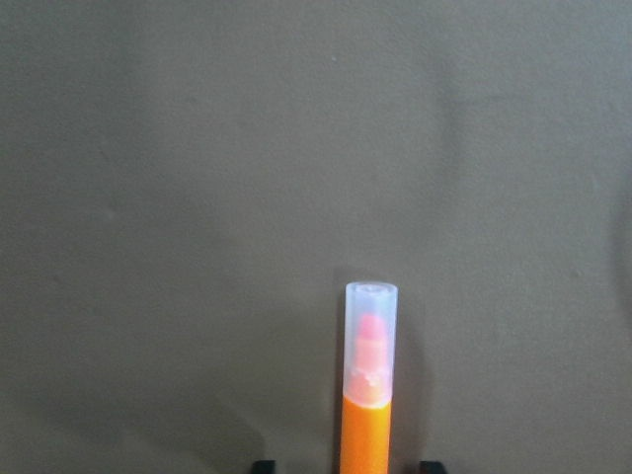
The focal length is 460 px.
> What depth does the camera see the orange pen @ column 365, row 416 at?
Roughly 5.5 in from the viewpoint.
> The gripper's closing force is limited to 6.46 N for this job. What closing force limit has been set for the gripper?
6.46 N
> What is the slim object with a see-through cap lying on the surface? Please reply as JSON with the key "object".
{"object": "marker pen"}
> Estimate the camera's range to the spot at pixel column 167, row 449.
I'd estimate 6.1 in.
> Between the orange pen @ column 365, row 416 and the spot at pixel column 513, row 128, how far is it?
Straight line: 3.9 in.
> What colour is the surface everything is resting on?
The surface is a dull grey.
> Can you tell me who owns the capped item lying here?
I can't tell who owns it from the photo.
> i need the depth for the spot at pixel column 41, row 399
Its depth is about 6.0 in.
